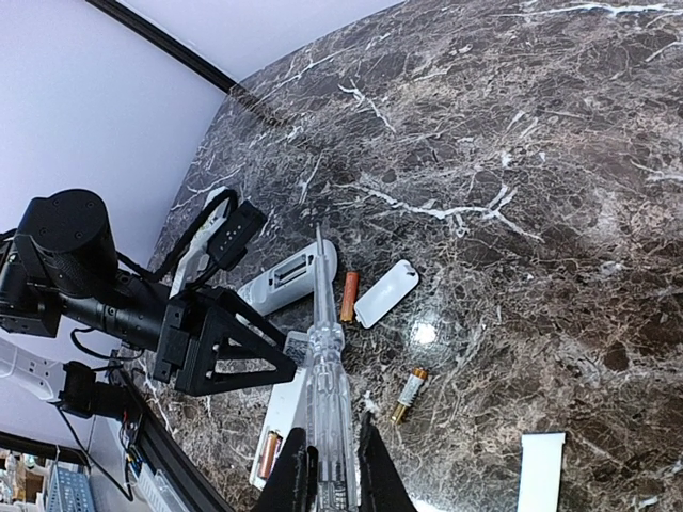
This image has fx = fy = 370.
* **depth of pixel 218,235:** 27 cm
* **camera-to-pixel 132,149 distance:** 73 cm
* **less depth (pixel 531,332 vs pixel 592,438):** pixel 592,438
